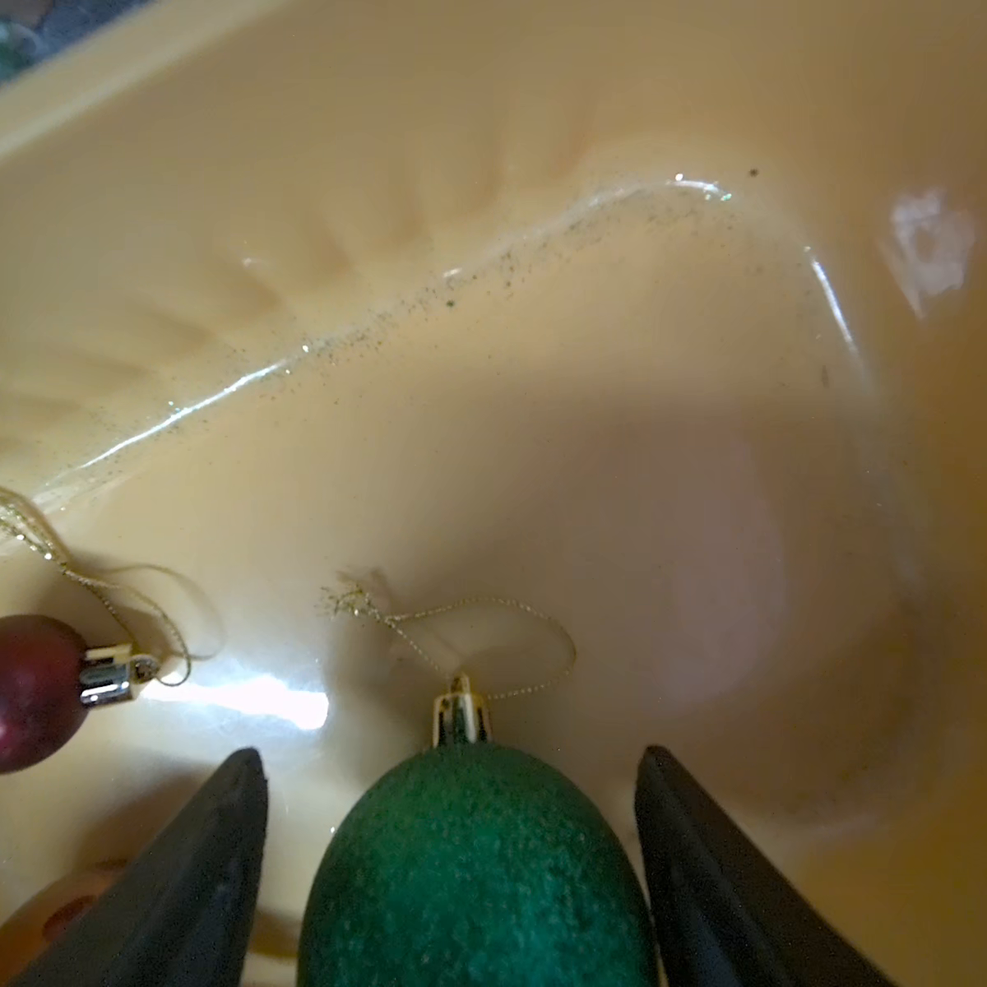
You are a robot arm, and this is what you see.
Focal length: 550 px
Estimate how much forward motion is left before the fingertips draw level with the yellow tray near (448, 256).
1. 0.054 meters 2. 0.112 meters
1
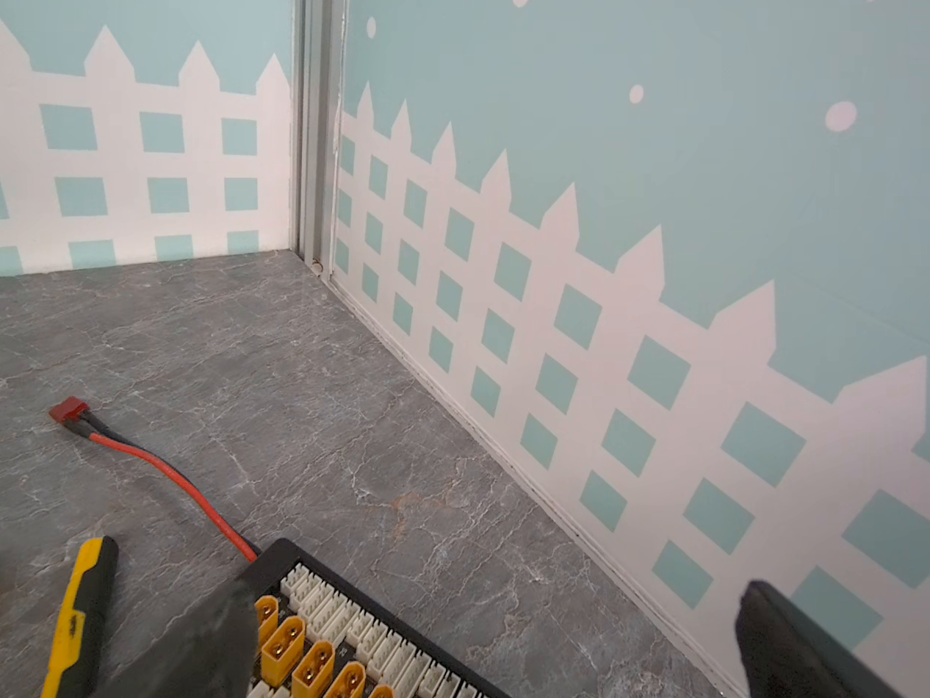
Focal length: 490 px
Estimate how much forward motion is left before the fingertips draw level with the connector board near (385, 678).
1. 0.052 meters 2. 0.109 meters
1
